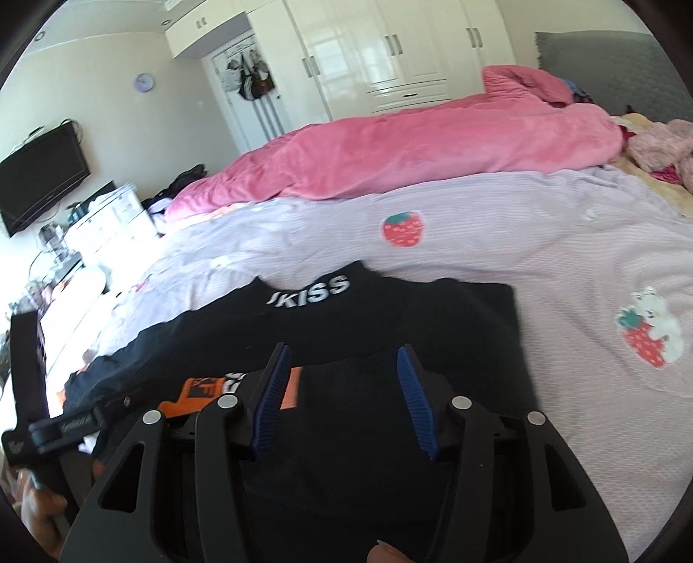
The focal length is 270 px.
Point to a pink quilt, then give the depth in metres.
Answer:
[412, 152], 0.384 metres

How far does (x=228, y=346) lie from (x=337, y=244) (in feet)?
0.64

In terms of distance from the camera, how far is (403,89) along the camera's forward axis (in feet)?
6.40

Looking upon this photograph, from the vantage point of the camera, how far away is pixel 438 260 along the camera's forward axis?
0.27 m

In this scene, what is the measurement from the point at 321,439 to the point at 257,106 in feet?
11.76

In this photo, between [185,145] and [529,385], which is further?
[185,145]

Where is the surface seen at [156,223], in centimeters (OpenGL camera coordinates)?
(-129.2, 42.4, -146.3)

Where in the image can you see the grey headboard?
(607, 65)

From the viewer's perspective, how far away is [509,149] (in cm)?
33.8

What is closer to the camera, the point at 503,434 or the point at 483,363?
the point at 503,434

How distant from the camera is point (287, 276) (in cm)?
34.0

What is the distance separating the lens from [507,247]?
250mm

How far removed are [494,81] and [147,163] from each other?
255.9 centimetres

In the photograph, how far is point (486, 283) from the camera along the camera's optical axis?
0.21 metres

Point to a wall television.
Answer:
(43, 173)

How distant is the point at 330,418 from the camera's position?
16.7cm

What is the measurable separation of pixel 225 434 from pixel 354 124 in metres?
0.56

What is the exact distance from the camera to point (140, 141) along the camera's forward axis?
1571mm

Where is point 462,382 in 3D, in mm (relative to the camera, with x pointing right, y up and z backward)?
(76, -63, -151)

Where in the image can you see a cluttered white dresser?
[104, 217]

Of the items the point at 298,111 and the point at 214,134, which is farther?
the point at 214,134
